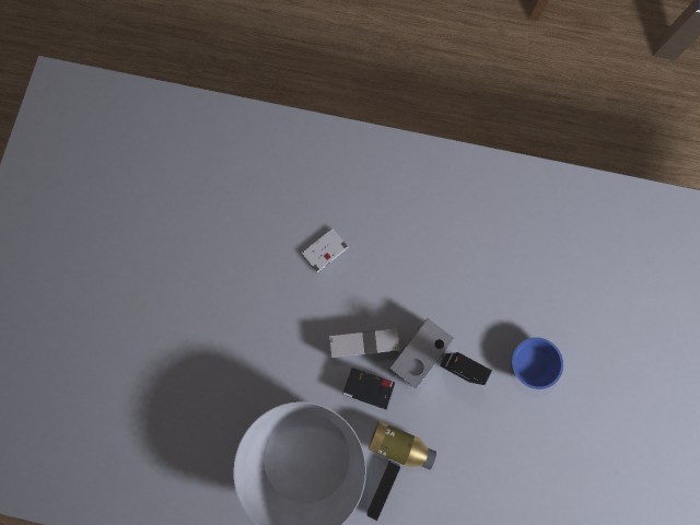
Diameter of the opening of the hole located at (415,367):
26 millimetres
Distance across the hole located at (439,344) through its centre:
15 millimetres
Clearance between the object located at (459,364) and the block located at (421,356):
10 millimetres
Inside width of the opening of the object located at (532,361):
74 millimetres
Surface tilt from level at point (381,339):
0 deg
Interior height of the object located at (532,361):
31 millimetres
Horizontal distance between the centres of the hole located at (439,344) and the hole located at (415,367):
53 millimetres
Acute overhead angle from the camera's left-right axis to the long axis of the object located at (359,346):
6 deg
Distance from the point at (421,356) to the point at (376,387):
89 millimetres
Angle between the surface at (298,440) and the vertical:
90 deg
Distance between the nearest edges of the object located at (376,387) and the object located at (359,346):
19 millimetres
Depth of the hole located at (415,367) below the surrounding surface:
9 millimetres
